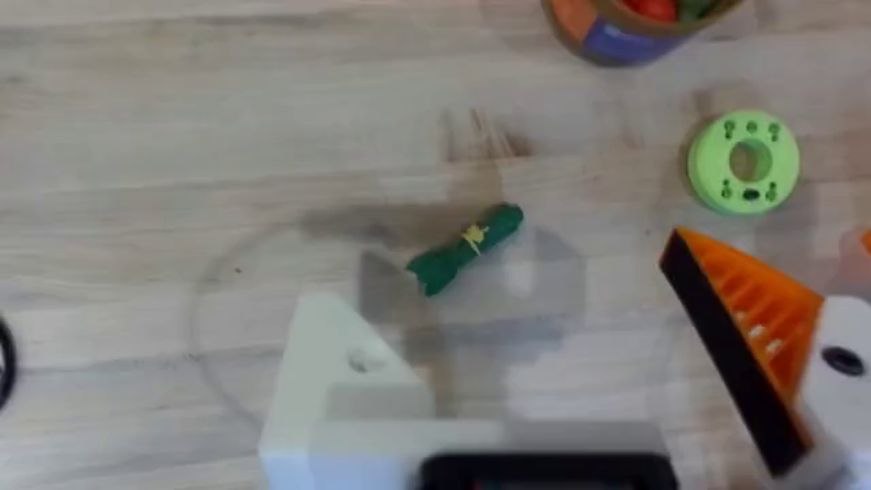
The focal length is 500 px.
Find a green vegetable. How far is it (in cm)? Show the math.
Location: (466, 251)
Opposite edges: (418, 280), (521, 209)
Span in pixels = √((521 - 418)² + (280 - 209)²) = 125 px
True span ≈ 10.6 cm
Distance = focal length · true span / span in pixels = 500 · 10.6 / 125 = 42.4 cm
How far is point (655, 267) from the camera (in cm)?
43.2
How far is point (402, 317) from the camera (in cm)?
41.3
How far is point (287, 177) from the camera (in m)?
0.420
